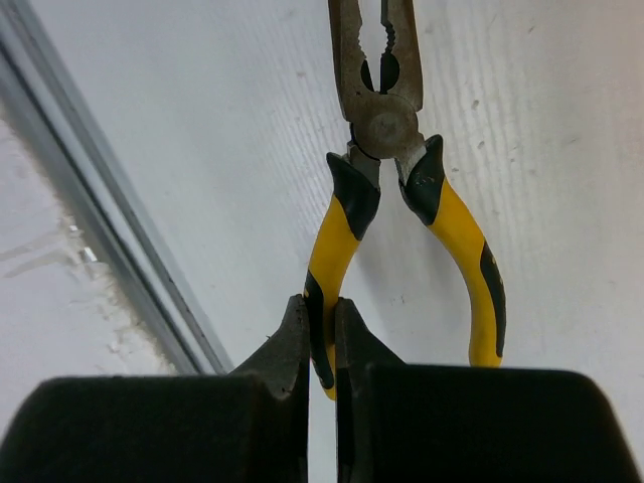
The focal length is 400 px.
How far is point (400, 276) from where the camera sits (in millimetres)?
208

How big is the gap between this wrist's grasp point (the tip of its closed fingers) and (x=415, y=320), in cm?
8.9

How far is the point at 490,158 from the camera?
0.176 meters

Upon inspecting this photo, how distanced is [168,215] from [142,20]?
92 millimetres

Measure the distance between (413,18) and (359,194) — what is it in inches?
1.97

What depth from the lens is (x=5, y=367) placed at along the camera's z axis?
0.271 m

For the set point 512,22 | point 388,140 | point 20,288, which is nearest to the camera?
point 388,140

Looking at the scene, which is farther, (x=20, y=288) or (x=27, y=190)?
(x=20, y=288)

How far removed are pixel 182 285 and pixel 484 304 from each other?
0.168m

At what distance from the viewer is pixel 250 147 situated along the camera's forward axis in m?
0.189

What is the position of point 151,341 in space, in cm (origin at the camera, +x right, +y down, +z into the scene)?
(-11.0, 6.1, 24.7)

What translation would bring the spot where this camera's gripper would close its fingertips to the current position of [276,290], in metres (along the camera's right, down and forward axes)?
(-0.026, 0.003, 0.074)

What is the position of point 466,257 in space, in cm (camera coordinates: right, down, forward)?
(4.5, 0.4, 12.7)

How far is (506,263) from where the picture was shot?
0.197 metres

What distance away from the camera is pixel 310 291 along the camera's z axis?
130 millimetres

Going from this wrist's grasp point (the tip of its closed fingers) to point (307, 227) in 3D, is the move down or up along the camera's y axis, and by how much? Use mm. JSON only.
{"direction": "up", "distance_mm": 32}

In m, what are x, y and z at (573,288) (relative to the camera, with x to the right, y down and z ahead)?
(0.124, 0.022, 0.198)

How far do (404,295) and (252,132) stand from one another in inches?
4.49

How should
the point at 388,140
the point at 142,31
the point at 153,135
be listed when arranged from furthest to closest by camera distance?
the point at 153,135
the point at 142,31
the point at 388,140

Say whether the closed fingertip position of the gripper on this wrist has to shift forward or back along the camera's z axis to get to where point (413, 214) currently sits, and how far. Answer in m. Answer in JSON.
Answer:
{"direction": "forward", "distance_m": 0.044}

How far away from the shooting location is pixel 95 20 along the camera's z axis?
0.571 feet

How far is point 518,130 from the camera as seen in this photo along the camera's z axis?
0.556 ft

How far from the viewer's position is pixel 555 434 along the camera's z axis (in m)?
0.031

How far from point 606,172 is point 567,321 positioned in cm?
8.0

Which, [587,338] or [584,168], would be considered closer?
[584,168]

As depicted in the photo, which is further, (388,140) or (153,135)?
(153,135)

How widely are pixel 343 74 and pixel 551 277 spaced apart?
0.154 metres
